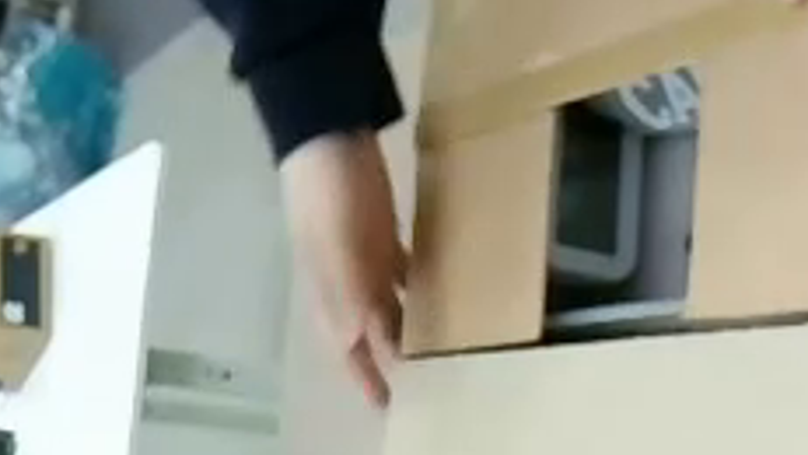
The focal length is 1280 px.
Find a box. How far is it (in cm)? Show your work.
Pixel: (8, 267)
Edge pixels: (5, 232), (5, 386)
Apparent size = 386 − 232 = 154 px
Physical size ≈ 26.0 cm
Depth = focal length × physical size ÷ apparent size = 1280 × 26.0 ÷ 154 = 216.1 cm
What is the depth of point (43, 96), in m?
4.22
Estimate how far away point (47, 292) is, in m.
2.08
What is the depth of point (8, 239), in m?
2.08
